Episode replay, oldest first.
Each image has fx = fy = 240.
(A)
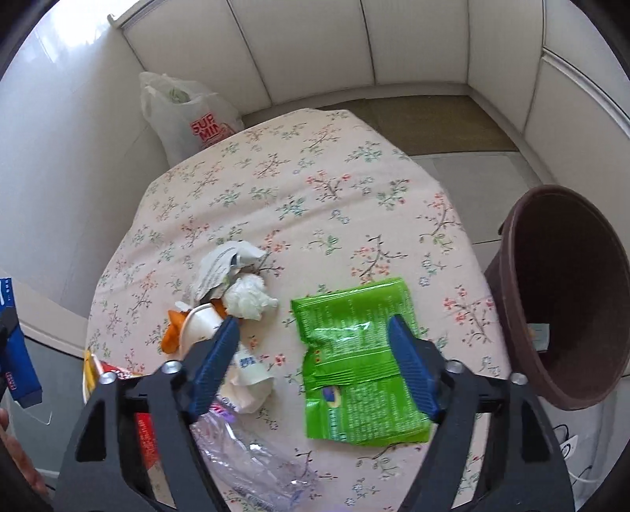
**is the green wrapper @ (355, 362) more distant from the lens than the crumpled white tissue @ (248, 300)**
no

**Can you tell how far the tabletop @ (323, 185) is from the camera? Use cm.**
About 28.8 cm.

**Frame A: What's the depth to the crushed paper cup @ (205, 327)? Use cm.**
17.4 cm, roughly.

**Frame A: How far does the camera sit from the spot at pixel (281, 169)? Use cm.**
Approximately 32.7 cm.

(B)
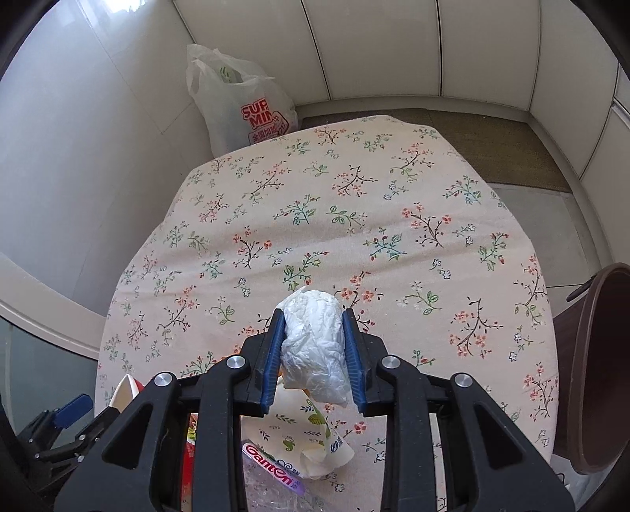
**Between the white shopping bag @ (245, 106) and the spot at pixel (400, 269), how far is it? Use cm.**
Best guess: 65.9 cm.

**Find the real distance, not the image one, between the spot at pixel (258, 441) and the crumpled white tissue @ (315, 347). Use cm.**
I get 12.9 cm.

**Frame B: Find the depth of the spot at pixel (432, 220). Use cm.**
The depth is 23.3 cm.

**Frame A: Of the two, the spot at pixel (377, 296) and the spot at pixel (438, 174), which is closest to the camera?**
The spot at pixel (377, 296).

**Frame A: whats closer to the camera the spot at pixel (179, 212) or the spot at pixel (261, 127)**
The spot at pixel (179, 212).

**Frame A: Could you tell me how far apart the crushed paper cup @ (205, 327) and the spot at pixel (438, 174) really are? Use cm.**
It comes to 65.3 cm.

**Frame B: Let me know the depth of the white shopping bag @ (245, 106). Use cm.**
The camera is 59.7 cm from the white shopping bag @ (245, 106).

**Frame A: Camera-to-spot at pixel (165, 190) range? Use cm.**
Depth: 39.8 cm.

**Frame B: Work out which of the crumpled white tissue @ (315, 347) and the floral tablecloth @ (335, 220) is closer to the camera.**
Should be the crumpled white tissue.

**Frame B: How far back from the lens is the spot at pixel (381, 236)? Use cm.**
I'd estimate 24.0 cm.

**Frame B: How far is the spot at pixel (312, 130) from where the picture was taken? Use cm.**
It's roughly 36.3 cm from the lens.

